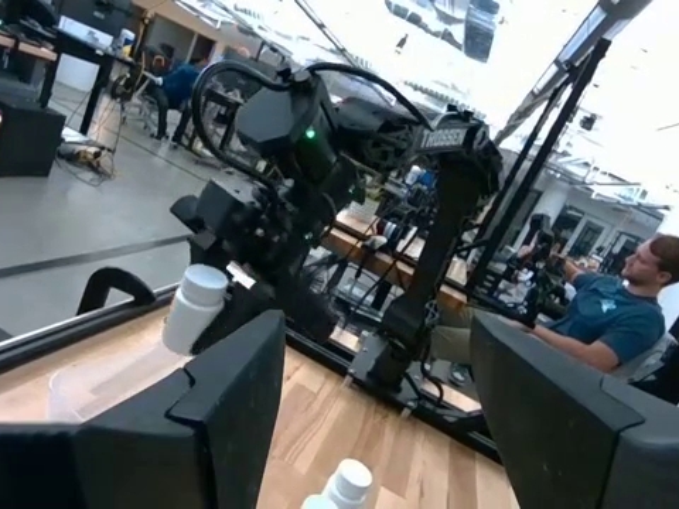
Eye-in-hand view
Q1. is the surface at column 197, row 416 behind the surface at column 596, row 113 depth-wise
Reply YES or NO.
A1. NO.

Q2. Estimate the distance between the camera and the surface at column 303, row 420. Measure in cm.
A2. 62.9 centimeters.

Q3. In this image, is the surface at column 262, row 407 over 20 centimeters away from the camera? Reply YES or NO.
A3. NO.

Q4. Compute the depth of the surface at column 24, row 283 in camera coordinates. Measure in cm.
A4. 222.1 centimeters.

Q5. What distance is the surface at column 354, row 379 from the camera at (cm)?
A5. 76.9 centimeters.

